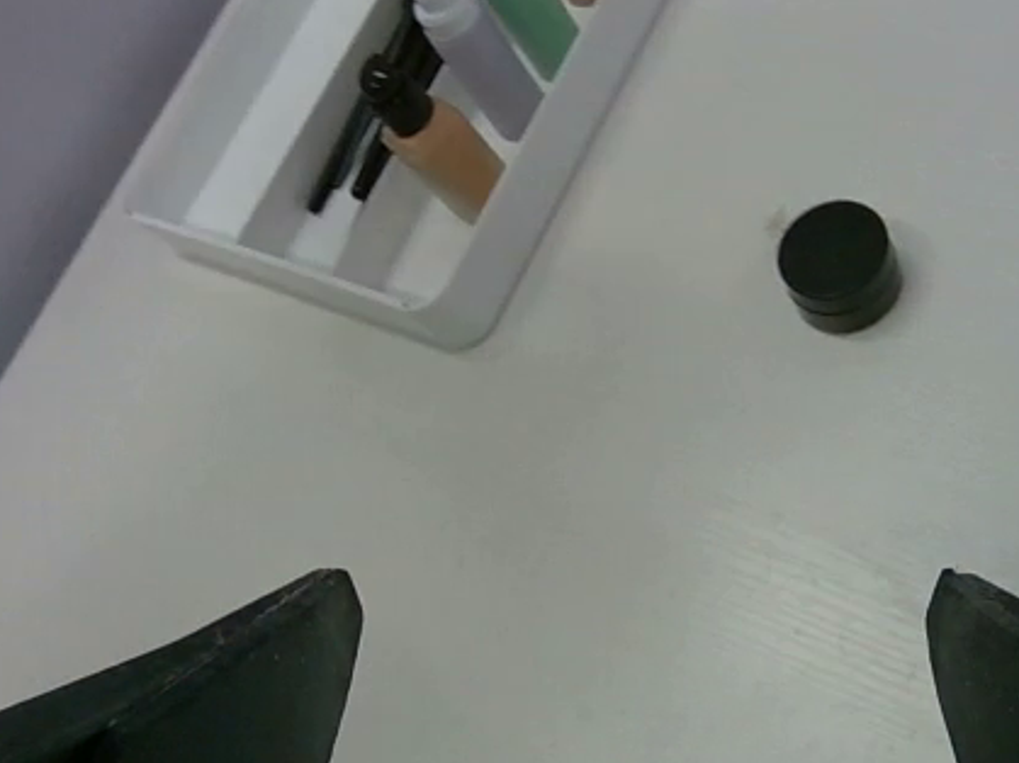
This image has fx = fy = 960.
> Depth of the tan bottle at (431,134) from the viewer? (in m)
The camera is 0.432 m from the tan bottle at (431,134).
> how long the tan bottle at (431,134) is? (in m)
around 0.080 m
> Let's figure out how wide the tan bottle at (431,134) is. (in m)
Just about 0.033 m.
